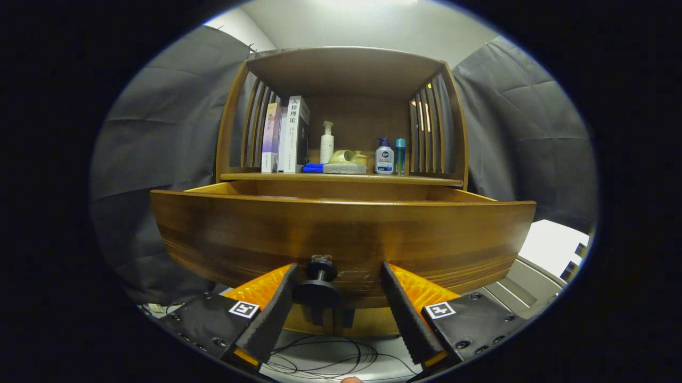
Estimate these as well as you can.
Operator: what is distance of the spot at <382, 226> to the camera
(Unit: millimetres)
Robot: 133mm
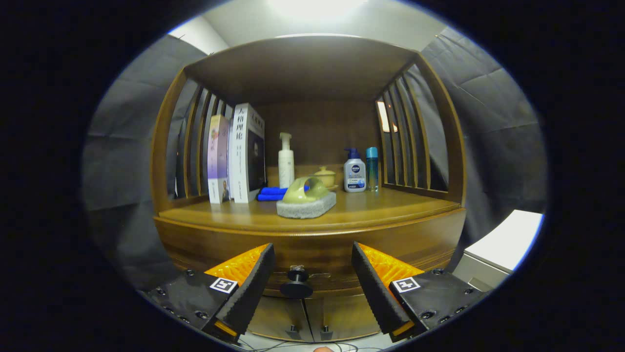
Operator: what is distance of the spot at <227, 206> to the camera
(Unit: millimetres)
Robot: 291mm
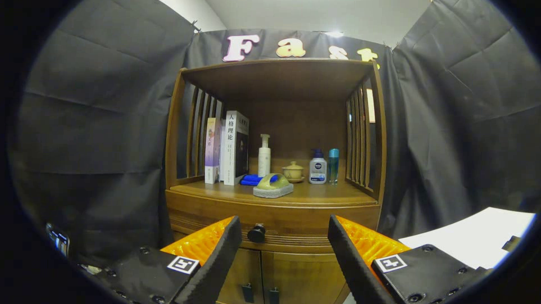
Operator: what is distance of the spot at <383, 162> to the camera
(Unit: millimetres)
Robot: 346mm
